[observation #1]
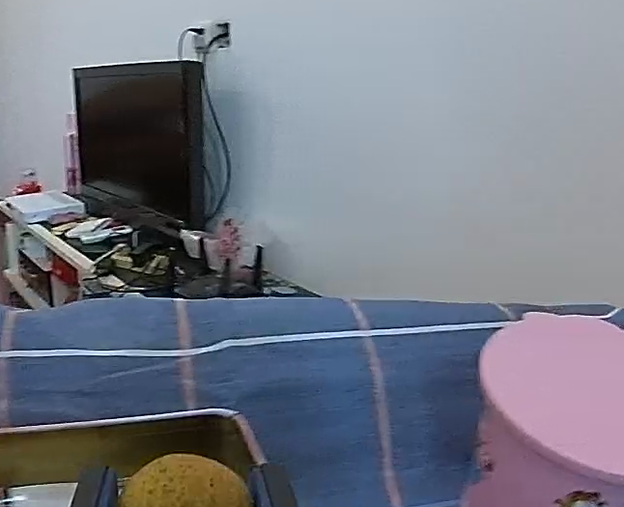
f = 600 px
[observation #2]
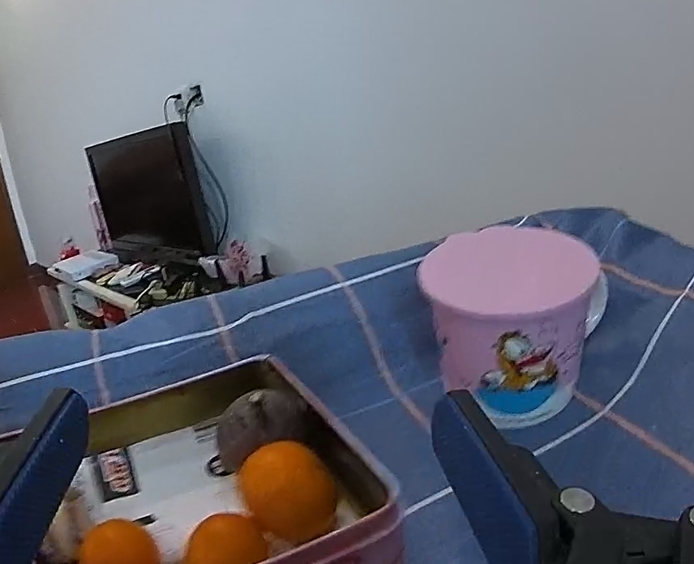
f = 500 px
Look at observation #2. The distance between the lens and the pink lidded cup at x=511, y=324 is 22.9 centimetres.
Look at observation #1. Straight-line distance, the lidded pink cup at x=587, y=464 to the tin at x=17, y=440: 21.0 centimetres.
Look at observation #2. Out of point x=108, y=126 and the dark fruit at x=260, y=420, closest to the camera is the dark fruit at x=260, y=420.
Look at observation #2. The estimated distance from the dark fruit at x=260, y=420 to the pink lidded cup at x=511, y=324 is 12.8 centimetres.
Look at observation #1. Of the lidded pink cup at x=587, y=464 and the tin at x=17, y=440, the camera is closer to the lidded pink cup.
